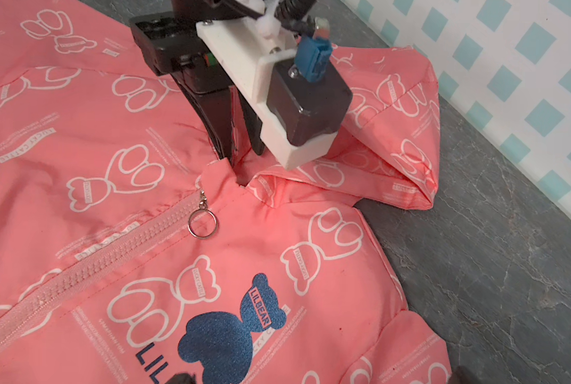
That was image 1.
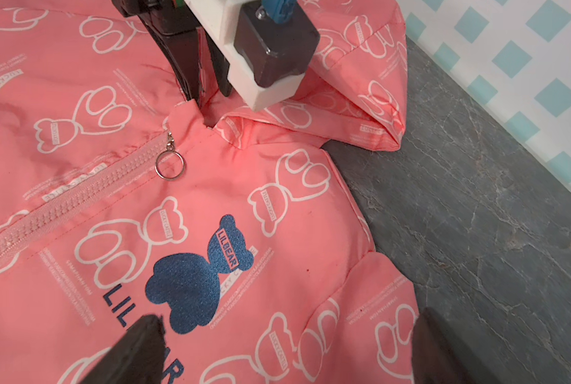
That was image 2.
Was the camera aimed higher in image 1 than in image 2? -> Yes.
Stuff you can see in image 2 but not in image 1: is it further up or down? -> Down.
